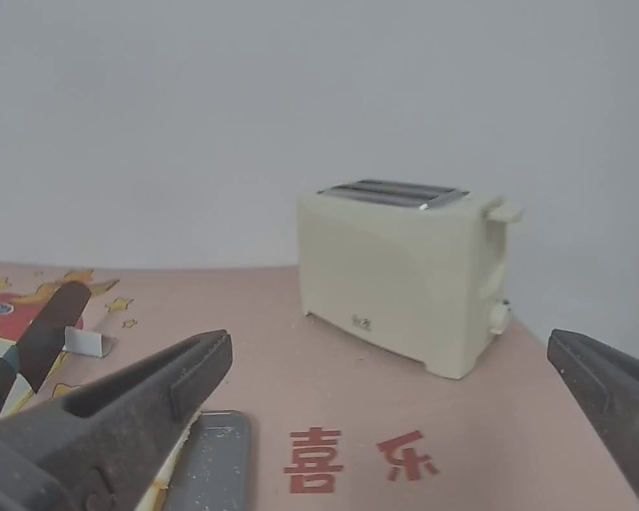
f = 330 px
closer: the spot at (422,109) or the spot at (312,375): the spot at (312,375)
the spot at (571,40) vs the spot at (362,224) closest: the spot at (362,224)
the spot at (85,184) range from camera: 550 mm
